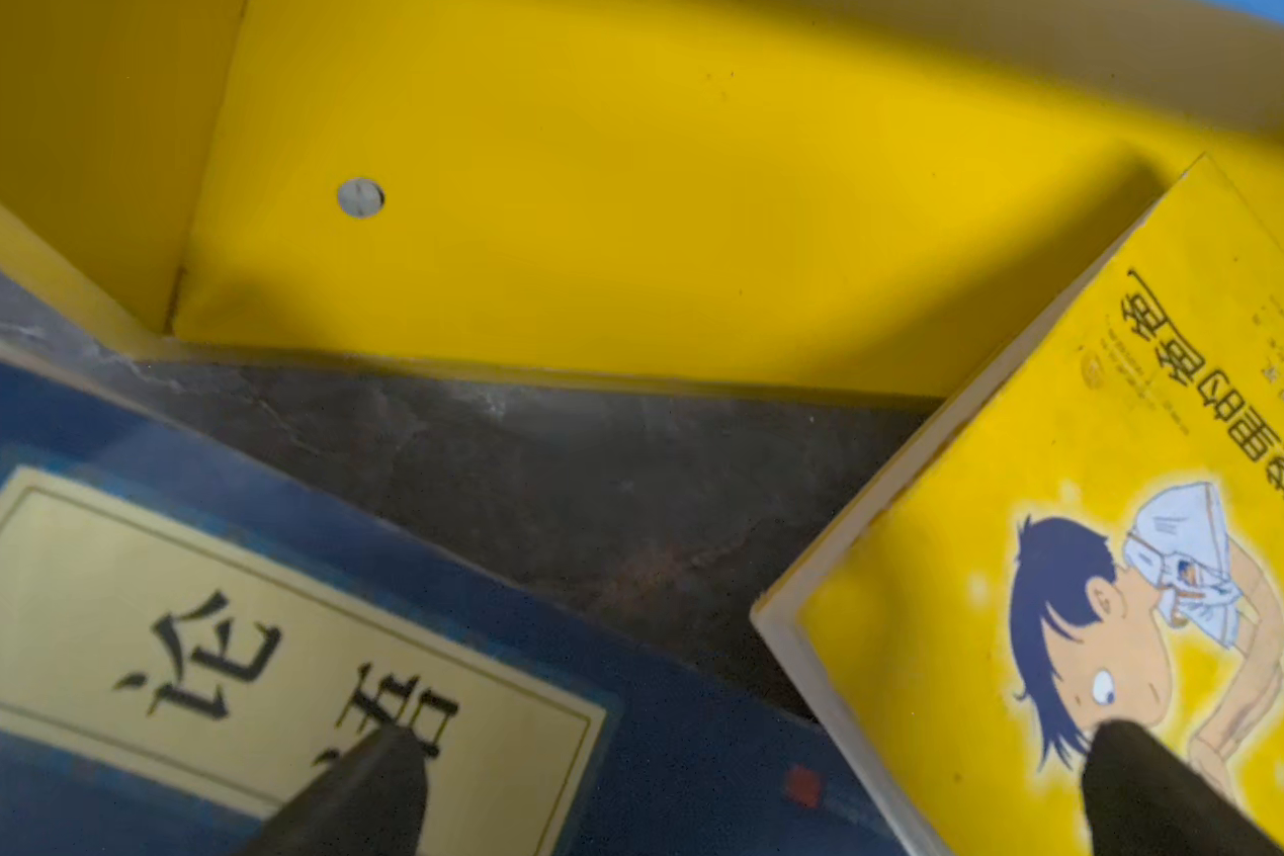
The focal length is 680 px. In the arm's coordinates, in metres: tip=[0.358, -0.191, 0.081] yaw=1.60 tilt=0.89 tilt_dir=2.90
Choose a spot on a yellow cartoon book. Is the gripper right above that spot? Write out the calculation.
Yellow cartoon book: pixel (1166, 534)
Going straight down, the gripper lands at: (690, 758)
Gap right in the image ≈ 0.115 m
Gap up in the image ≈ 0.041 m
Image right, in the arm's axes = (cos(yaw), sin(yaw)) = (cos(1.60), sin(1.60)) = (-0.029, 1.000)
Image up, in the arm's axes = (-sin(yaw), cos(yaw)) = (-1.000, -0.029)
Move = gap right × image right + gap up × image up = 0.115 × (-0.029, 1.000) + 0.041 × (-1.000, -0.029) = (-0.044, 0.114) m
Target = tip + move = (0.358, -0.191) + (-0.044, 0.114) = (0.314, -0.077) m
Distance to move = √((-0.044)² + 0.114²) = 0.122 m
Lined up (within 0.02 m)? 0.122 ≥ 0.02, so no
